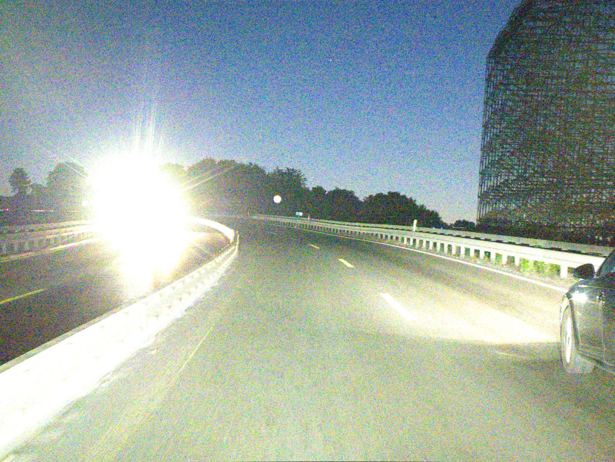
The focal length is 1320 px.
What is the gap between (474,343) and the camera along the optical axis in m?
15.3

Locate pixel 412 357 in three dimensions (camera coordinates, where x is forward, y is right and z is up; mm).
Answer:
(14009, 1120, -1331)

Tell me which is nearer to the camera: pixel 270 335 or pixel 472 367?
pixel 472 367

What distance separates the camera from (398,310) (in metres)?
20.4

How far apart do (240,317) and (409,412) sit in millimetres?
8724

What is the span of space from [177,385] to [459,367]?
3.00 m

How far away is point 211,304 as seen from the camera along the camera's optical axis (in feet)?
69.8

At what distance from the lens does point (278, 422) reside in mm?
9539

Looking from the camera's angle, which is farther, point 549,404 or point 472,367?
point 472,367

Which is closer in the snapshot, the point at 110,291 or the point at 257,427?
the point at 257,427

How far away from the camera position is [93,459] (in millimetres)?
8112

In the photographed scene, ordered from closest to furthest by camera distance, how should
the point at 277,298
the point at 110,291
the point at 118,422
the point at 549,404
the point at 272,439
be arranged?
the point at 272,439, the point at 118,422, the point at 549,404, the point at 277,298, the point at 110,291

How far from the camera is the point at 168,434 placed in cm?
905

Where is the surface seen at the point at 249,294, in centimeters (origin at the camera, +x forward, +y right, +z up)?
(2375, -104, -113)

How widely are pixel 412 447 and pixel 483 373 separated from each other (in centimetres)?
414

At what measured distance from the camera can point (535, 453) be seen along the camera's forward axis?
842 centimetres

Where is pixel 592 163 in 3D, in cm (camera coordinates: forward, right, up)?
(6080, 1319, 308)

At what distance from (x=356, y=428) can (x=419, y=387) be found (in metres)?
2.28

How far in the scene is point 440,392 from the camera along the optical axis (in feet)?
36.5

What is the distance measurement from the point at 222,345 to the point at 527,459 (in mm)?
7245

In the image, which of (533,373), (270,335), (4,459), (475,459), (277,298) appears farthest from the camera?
(277,298)

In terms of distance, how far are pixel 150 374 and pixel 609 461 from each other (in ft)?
17.2

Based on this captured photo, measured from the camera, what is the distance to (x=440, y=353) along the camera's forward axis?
14.3 metres
